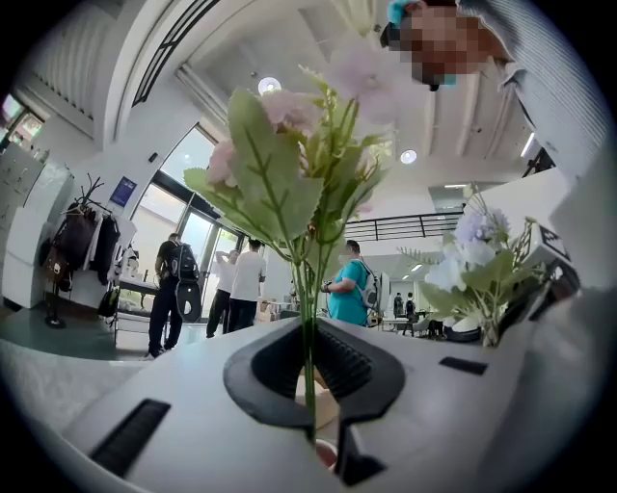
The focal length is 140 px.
Depth of point (271, 254) from the viewer? [metres] Format: JSON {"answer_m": 4.87}
What's the distance from my viewpoint to point (416, 185)? [metres] Format: JSON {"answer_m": 4.74}
Quick one: point (216, 249) nearer the lens than point (414, 203)? Format: JSON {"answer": true}
Find which of point (185, 160) and point (400, 124) lies farther from the camera. Format: JSON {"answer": "point (400, 124)"}
